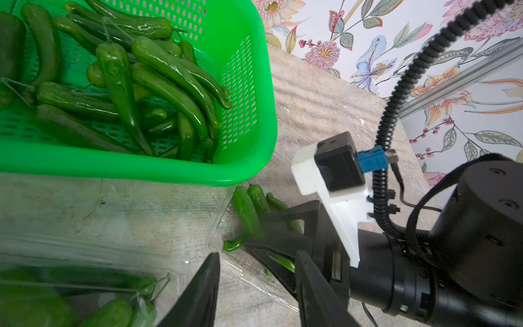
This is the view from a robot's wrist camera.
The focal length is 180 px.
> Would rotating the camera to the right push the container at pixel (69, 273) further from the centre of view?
Yes
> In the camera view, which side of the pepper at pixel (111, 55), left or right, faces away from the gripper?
Left
